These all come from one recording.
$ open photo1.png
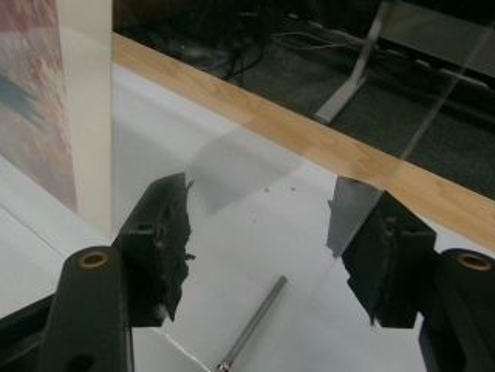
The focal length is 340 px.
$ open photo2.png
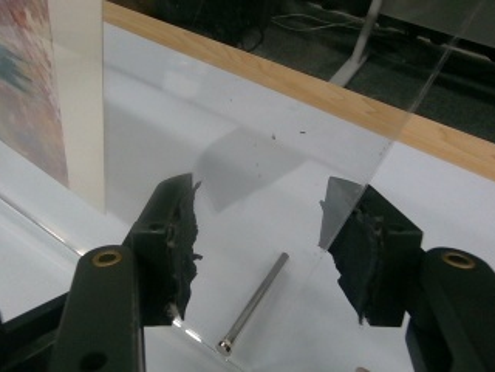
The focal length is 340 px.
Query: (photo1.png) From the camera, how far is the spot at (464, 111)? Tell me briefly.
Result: Depth: 162.0 cm.
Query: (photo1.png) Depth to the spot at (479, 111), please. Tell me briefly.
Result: 163.5 cm from the camera.
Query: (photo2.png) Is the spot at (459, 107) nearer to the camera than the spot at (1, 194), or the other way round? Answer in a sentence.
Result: That's the spot at (1, 194).
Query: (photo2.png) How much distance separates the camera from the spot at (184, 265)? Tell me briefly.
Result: Around 8.2 cm.
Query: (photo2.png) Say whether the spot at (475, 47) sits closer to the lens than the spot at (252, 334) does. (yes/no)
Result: No
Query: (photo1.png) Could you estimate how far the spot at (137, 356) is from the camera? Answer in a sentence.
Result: It's roughly 17.1 cm from the lens.
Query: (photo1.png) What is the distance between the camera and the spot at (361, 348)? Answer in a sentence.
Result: It's roughly 19.3 cm from the lens.
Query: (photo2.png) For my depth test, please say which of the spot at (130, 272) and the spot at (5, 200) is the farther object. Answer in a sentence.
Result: The farther one is the spot at (5, 200).
